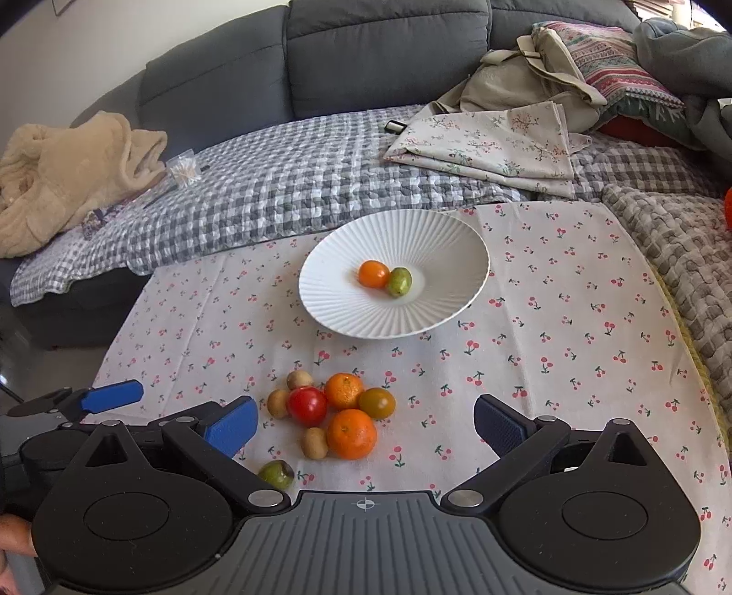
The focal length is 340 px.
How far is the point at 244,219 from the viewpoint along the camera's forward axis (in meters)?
0.537

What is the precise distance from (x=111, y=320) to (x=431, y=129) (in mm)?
907

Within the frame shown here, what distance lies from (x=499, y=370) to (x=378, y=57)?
2.796 feet

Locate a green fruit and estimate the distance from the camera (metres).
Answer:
(276, 474), 0.265 metres

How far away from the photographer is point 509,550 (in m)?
0.042

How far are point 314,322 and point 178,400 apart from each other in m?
0.197

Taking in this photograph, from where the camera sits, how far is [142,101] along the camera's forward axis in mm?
866

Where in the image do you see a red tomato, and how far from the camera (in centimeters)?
[307,404], 29.7 centimeters

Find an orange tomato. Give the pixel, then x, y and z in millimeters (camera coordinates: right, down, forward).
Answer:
[373, 273], at (7, -50, 395)

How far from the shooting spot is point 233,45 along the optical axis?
29.96 inches

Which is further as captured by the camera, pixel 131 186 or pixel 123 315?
pixel 131 186

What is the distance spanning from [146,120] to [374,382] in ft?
4.072

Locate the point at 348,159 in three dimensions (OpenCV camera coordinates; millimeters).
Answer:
(-32, -279, 561)

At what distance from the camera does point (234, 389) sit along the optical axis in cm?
36.3

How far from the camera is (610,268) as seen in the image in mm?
334

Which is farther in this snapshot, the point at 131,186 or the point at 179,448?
the point at 131,186

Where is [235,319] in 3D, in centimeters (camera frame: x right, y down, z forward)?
(-17.7, 0.3, 43.8)

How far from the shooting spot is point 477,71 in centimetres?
64.6

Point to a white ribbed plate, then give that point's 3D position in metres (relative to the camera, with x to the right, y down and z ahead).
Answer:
[435,238], at (0.086, -0.099, 0.417)

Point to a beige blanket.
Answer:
[69, 170]

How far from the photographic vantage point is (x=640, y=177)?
0.404 meters

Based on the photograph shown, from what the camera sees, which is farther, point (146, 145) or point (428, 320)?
point (146, 145)
